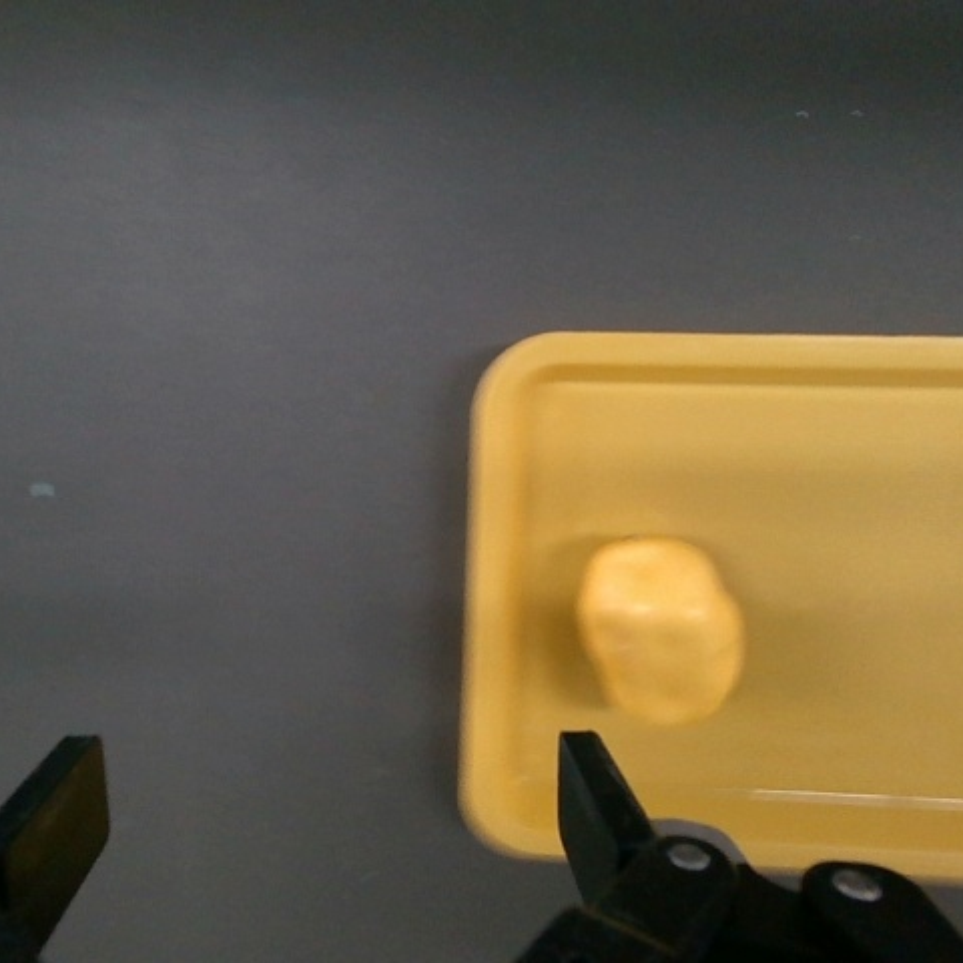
What is the distance between the camera and the orange-yellow tray near (857, 462)? Roughly is fine. Estimated at 0.37 m.
Where in the image can you see a tan-yellow potato? (659, 634)
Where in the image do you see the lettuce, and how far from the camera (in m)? I can't see the lettuce here.
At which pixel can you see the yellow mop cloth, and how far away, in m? I can't see the yellow mop cloth here.
